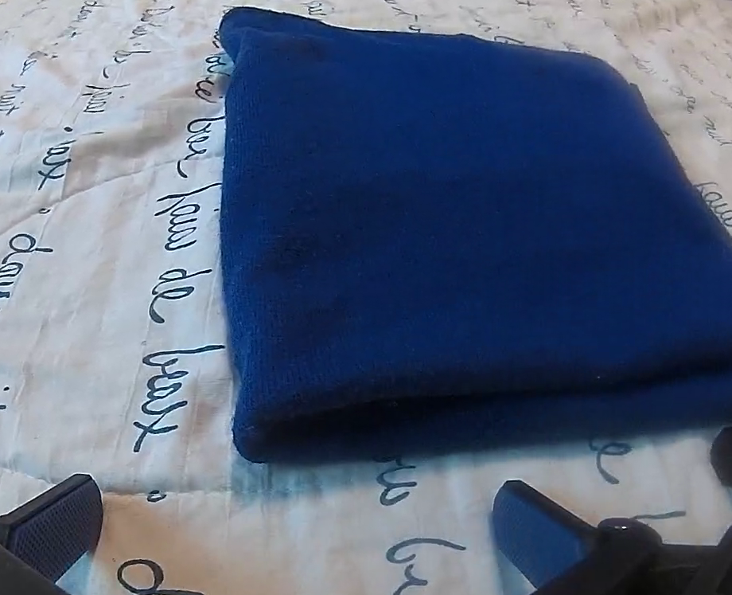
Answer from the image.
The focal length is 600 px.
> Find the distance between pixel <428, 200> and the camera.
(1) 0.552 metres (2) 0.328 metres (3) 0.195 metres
3
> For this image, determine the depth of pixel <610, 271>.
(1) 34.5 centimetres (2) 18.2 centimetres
2
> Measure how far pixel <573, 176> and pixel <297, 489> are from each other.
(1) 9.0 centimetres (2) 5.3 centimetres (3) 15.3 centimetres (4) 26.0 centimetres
3
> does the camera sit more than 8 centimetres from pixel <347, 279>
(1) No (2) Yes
2
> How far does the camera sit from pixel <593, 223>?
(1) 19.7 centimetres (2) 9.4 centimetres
1
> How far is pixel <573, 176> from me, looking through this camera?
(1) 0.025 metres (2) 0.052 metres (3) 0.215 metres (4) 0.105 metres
3
